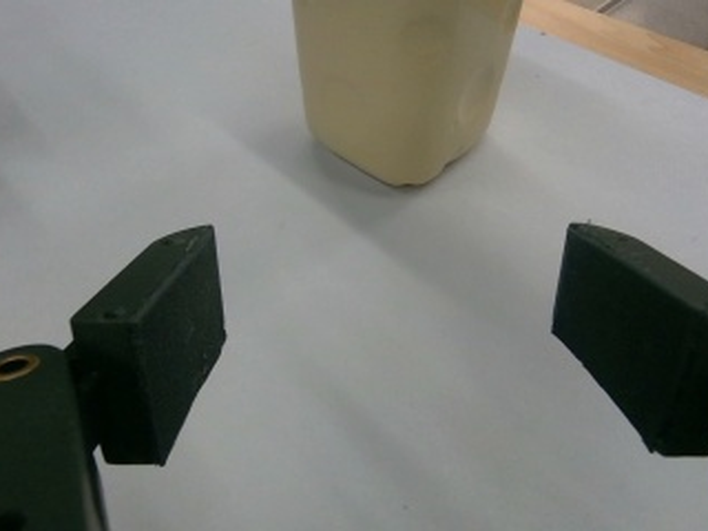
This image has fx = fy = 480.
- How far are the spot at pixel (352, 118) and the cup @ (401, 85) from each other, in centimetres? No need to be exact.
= 4
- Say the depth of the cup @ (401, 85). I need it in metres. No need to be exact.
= 0.19
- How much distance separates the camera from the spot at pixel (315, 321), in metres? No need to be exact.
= 0.20
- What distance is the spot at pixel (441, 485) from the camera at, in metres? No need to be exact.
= 0.16
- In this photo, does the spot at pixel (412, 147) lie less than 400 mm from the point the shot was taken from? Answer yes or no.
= yes
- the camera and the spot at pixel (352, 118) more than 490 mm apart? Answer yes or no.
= no
